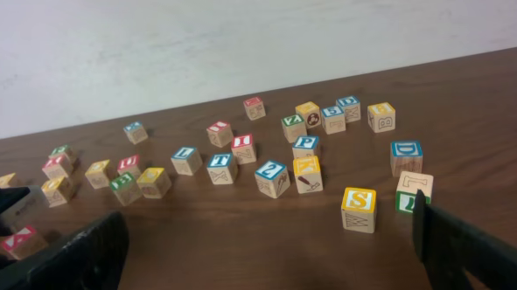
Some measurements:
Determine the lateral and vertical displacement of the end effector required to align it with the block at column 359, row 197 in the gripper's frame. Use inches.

To line the gripper up with the block at column 359, row 197 in its own frame, it should move 3.5 inches right and 4.0 inches down.

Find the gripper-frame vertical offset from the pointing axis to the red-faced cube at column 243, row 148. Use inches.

The up/down offset of the red-faced cube at column 243, row 148 from the tool axis, in the end effector's frame, is 4.6 inches down.

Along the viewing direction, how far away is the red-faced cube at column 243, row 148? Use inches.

Around 15.8 inches.

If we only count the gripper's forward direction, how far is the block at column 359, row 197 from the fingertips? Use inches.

6.0 inches ahead.

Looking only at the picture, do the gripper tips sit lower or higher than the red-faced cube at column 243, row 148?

The gripper tips are lower in the picture.

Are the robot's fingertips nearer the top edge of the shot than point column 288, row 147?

No.

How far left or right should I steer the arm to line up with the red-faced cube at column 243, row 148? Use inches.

1.4 inches left to line up with the red-faced cube at column 243, row 148.

